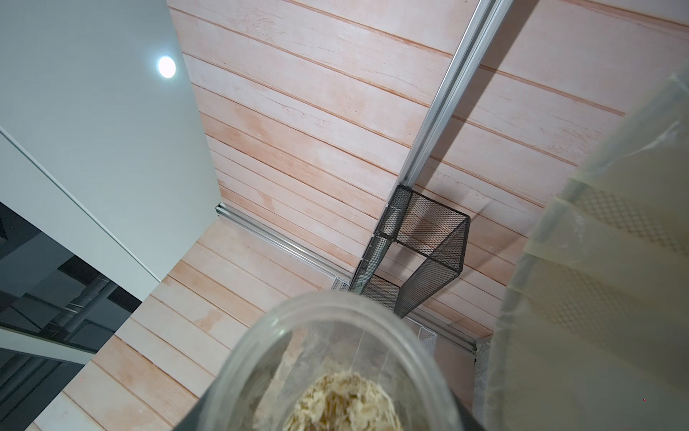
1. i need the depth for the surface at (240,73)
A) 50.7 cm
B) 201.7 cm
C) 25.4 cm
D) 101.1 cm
A) 50.7 cm
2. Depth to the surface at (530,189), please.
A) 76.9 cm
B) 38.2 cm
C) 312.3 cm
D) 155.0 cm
B) 38.2 cm
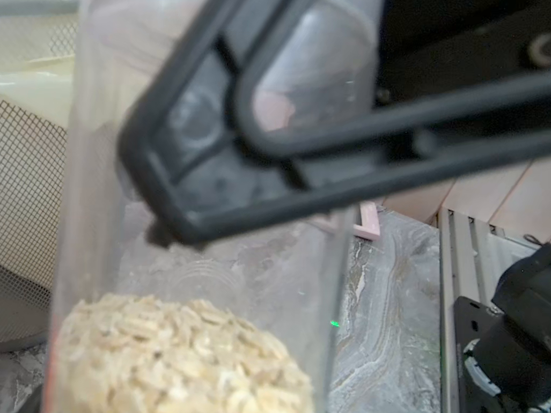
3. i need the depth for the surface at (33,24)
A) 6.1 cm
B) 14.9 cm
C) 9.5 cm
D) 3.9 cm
B) 14.9 cm
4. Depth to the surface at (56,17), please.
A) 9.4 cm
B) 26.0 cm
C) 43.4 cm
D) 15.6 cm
D) 15.6 cm
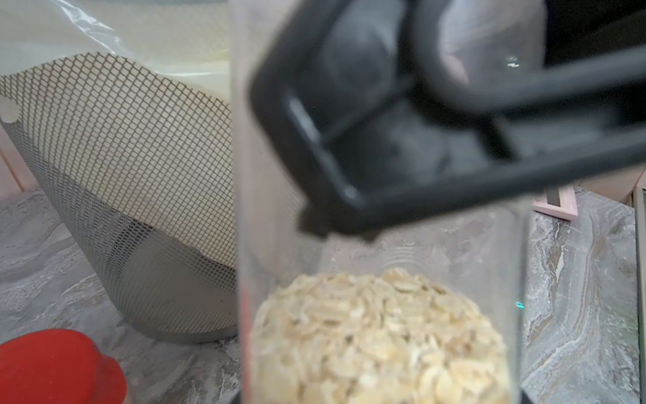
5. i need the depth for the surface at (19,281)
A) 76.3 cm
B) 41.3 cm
B) 41.3 cm
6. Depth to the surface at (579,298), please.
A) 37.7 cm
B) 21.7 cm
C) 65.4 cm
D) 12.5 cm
A) 37.7 cm
